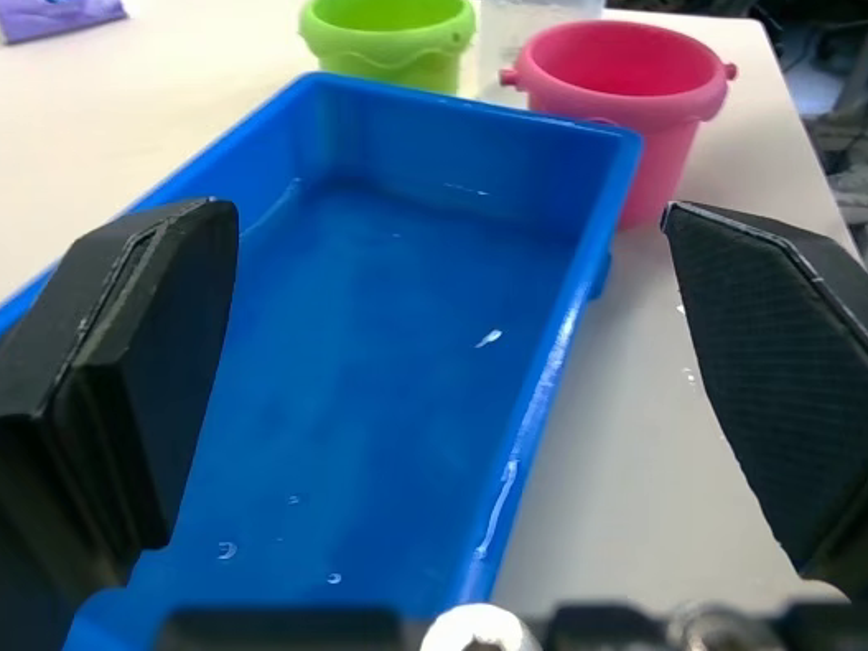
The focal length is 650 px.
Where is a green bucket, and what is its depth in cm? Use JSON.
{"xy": [414, 12], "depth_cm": 45.7}
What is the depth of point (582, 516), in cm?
23.1
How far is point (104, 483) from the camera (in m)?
0.061
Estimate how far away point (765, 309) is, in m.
0.073
